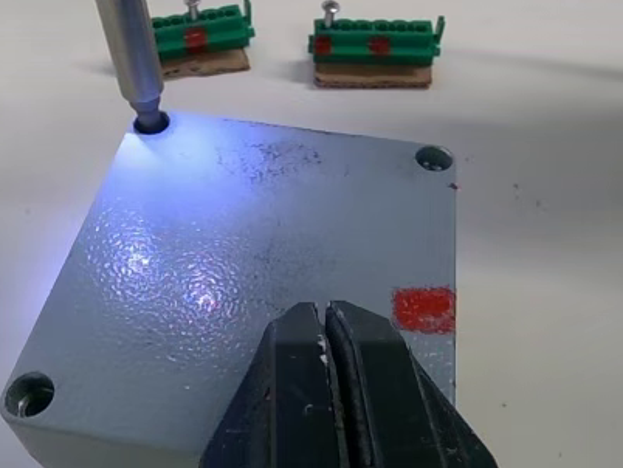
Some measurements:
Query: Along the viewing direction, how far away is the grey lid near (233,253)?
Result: about 11.8 centimeters
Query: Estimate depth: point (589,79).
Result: about 25.4 centimeters
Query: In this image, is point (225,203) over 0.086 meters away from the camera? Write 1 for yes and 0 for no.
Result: 1
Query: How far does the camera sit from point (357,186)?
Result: about 13.3 centimeters
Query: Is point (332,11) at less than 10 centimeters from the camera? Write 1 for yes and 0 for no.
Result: 0
